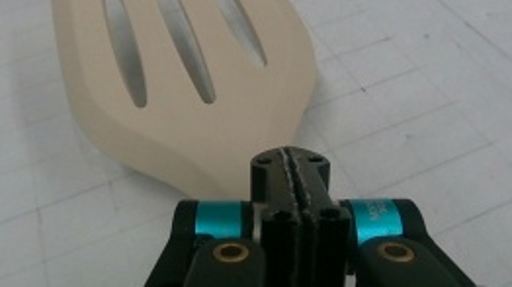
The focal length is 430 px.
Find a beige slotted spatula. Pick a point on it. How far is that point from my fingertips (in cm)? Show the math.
Where the fingertips would meet: pixel (276, 193), depth ≈ 11.2 cm
Beige slotted spatula: pixel (188, 135), depth ≈ 12.3 cm
Ahead = object depth - fingertip depth = 12.3 - 11.2 = 1.1 cm
Right of the fingertips ≈ -2.5 cm
Down from the fingertips ≈ -1.6 cm
Straight-line distance = sqrt(ahead^2 + right^2 + down^2) = sqrt(1.1^2 + (-2.5)^2 + (-1.6)^2) = 3.2 cm
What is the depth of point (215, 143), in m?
0.123
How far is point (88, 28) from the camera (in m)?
0.131
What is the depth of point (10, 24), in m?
0.195
